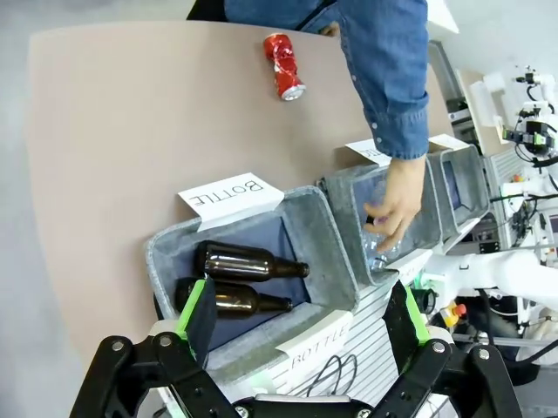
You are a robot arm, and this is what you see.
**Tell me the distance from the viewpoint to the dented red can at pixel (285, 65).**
52.7 cm

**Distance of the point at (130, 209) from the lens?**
37.4 cm

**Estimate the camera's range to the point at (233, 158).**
47.7 cm

